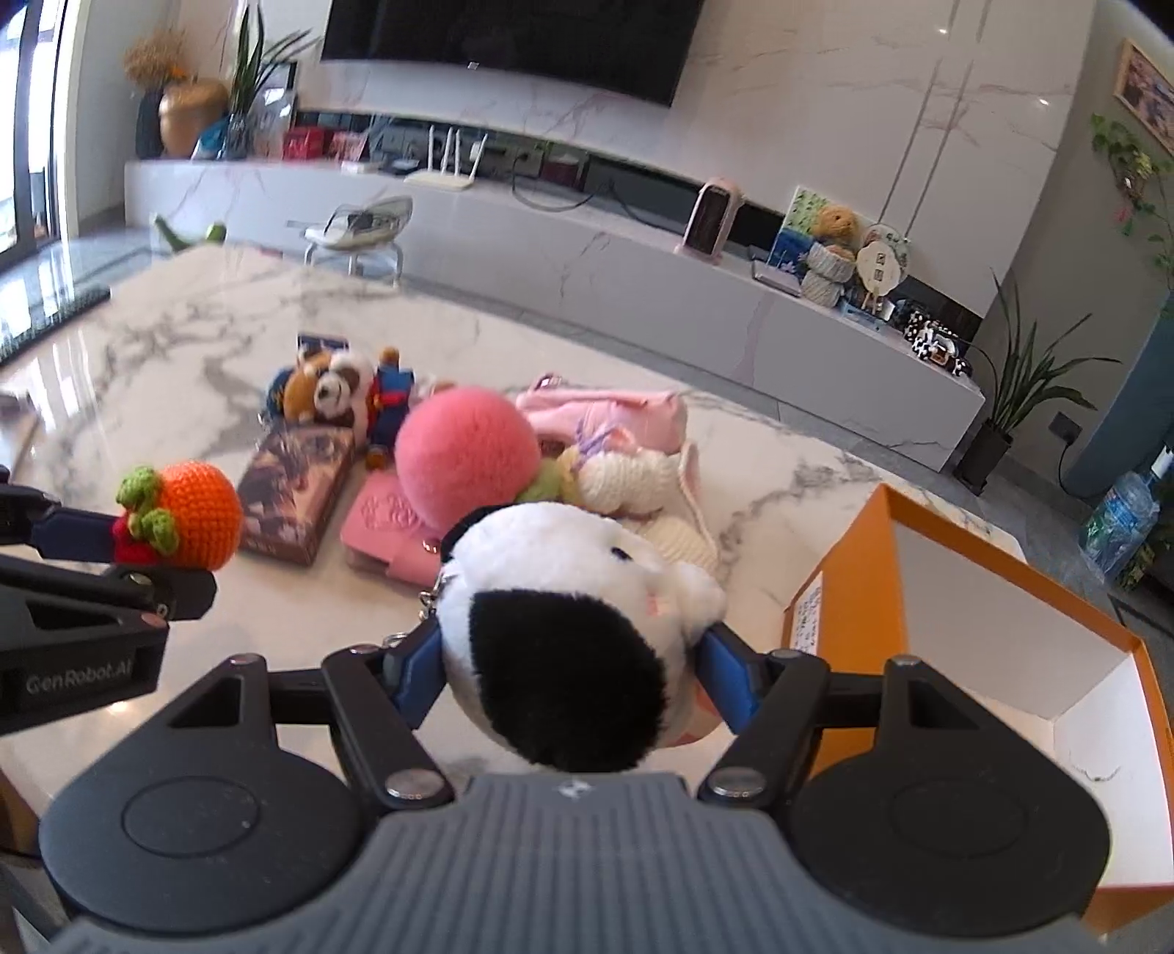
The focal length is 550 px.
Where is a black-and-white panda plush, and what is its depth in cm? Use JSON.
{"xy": [566, 624], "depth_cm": 10.4}
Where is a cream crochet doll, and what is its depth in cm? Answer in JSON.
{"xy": [639, 478], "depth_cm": 28.6}
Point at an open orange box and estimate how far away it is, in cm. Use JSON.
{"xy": [976, 632], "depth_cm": 28.9}
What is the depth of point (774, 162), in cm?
134.2
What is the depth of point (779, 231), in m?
1.457
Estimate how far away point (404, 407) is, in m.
0.336
